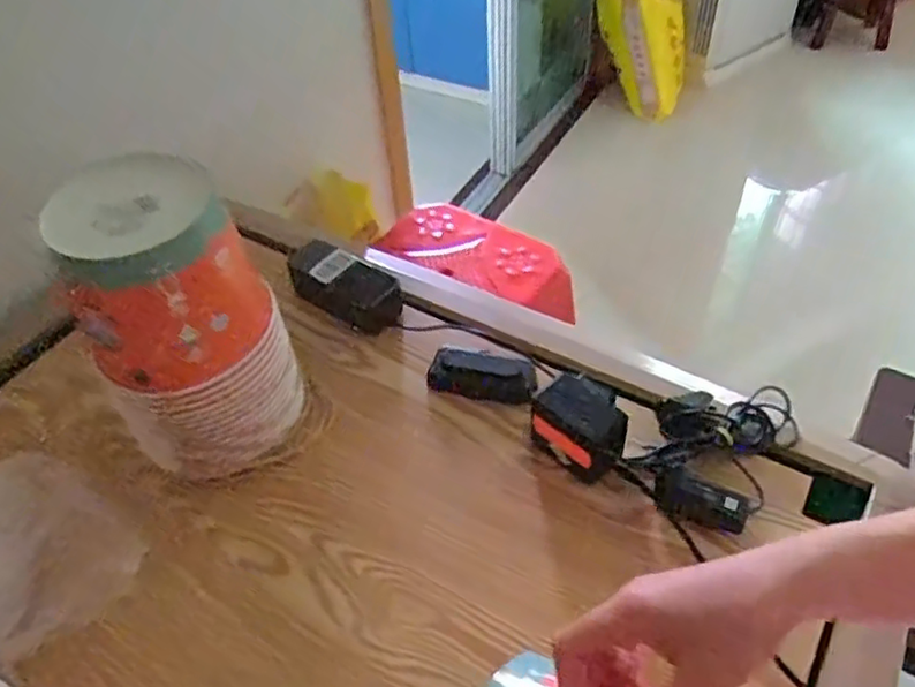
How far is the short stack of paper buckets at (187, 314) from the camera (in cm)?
65.2
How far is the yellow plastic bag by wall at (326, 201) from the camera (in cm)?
126.5
